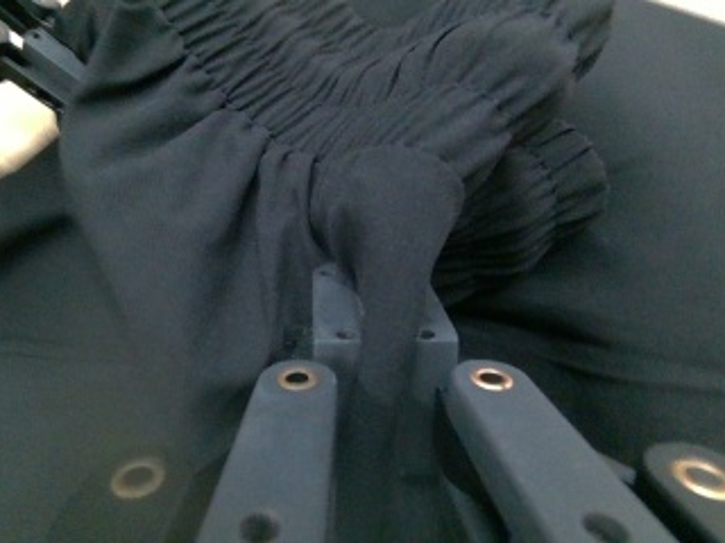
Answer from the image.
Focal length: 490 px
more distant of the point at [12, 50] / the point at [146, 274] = the point at [12, 50]
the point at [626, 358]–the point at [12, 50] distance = 21.5cm
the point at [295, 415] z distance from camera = 6.3cm
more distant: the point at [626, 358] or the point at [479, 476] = the point at [626, 358]
